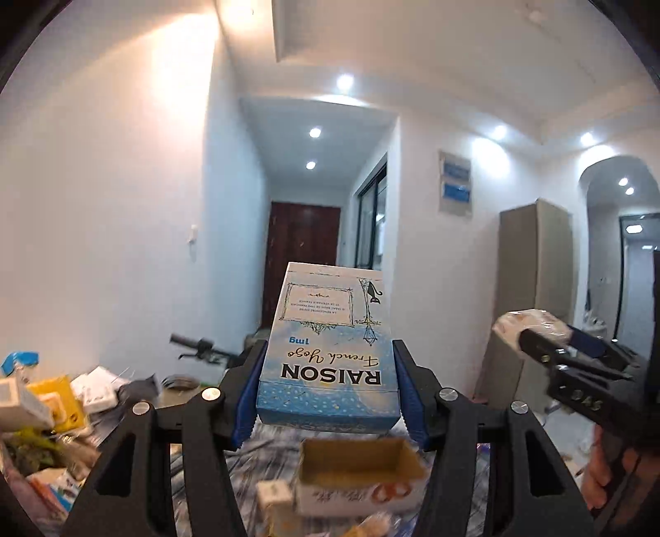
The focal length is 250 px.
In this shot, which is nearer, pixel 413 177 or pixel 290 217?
pixel 413 177

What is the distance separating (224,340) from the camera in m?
2.074

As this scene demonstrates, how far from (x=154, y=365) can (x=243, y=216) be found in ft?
6.115

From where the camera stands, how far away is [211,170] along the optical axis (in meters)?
1.394

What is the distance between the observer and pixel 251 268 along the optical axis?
316.1cm

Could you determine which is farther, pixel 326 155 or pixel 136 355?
pixel 326 155

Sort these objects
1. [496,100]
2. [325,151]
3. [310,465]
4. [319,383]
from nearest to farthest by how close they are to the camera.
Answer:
1. [319,383]
2. [310,465]
3. [496,100]
4. [325,151]

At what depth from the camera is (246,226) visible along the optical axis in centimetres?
259.9

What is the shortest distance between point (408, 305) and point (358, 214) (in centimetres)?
198.9

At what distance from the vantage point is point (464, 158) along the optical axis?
5.567 ft

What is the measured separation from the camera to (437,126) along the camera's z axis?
1667 mm

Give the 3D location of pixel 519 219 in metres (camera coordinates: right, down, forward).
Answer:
(1.450, -0.451, 1.502)

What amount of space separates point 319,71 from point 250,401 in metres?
1.926

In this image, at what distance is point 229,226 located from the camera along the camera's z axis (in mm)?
2000

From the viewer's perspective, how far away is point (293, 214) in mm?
4247

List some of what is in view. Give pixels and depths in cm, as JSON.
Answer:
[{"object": "open cardboard box", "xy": [359, 467], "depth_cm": 41.6}, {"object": "blue RAISON French Yogo box", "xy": [328, 351], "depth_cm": 9.9}]

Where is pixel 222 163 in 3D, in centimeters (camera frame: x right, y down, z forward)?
(-76.4, -81.8, 155.3)

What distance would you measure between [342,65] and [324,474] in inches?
78.74
